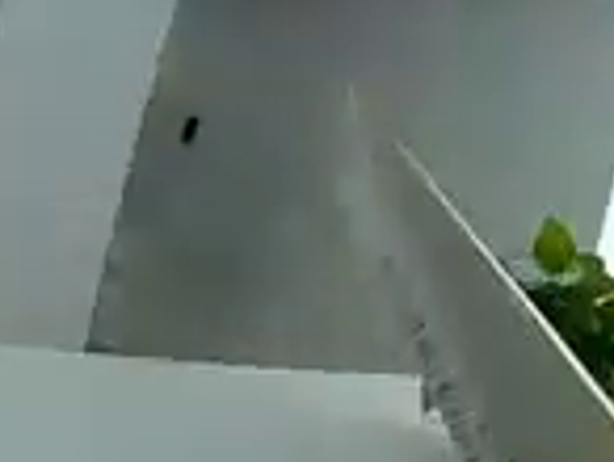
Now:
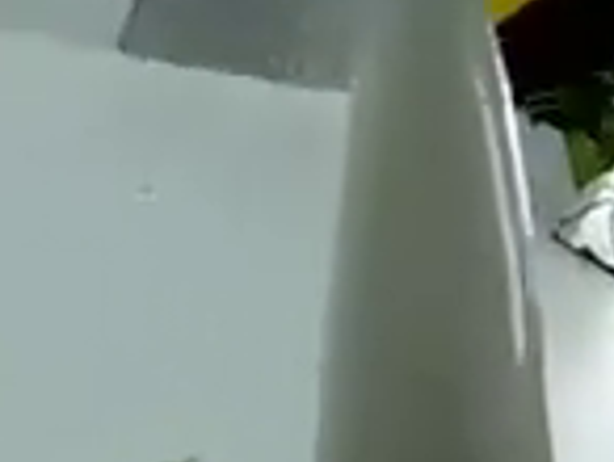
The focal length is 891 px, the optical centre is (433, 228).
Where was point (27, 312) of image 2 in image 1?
out of view
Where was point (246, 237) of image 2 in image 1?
out of view
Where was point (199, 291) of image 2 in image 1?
out of view
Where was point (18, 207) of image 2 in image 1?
out of view
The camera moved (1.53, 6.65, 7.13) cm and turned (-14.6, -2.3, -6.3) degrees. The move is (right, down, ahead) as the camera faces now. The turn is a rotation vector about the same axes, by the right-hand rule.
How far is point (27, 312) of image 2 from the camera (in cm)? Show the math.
Match in image 1: out of view, so can't triangulate
Estimated depth ≈ 47.1 cm
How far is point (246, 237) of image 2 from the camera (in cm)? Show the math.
Match in image 1: out of view, so can't triangulate
Estimated depth ≈ 73.2 cm
